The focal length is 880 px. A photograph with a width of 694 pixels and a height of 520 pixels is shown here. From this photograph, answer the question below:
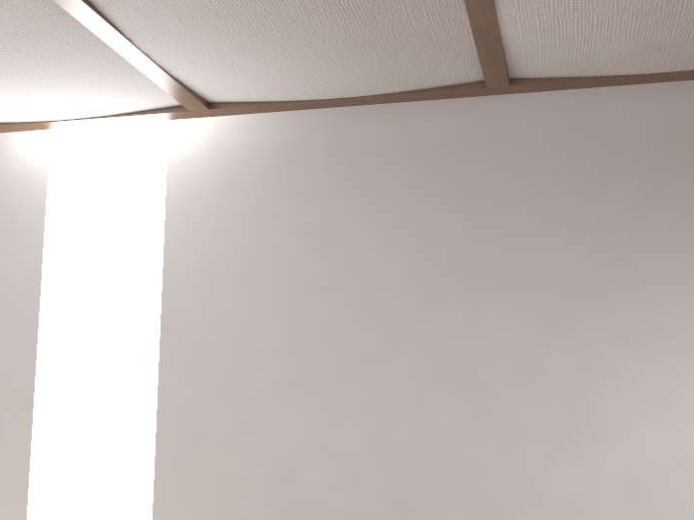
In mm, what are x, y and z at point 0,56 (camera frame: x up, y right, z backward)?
(803, -1372, -3523)

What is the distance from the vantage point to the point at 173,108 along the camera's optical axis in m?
4.23

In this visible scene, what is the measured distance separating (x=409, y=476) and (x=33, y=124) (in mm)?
2534

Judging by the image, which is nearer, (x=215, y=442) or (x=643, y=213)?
(x=643, y=213)

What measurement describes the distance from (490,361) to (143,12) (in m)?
2.12

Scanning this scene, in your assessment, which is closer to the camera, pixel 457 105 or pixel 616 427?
pixel 616 427

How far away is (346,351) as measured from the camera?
4.22 meters

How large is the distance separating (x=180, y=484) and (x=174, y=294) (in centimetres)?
95

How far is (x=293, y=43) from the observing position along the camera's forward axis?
10.9ft

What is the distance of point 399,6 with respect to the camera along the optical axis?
10.2 feet

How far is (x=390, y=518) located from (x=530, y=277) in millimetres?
1292

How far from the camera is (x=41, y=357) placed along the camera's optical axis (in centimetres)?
466

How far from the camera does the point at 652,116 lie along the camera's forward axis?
4061mm

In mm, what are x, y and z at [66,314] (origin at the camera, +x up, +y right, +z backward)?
(-306, -1567, -4920)

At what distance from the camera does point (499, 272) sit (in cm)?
411

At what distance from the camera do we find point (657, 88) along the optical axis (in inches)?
161

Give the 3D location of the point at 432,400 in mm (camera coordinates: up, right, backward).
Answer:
(-657, 400, -4076)

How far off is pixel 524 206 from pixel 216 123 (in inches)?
65.0

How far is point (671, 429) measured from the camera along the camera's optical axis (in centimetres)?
380

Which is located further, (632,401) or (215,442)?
(215,442)

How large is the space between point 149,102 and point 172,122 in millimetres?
531
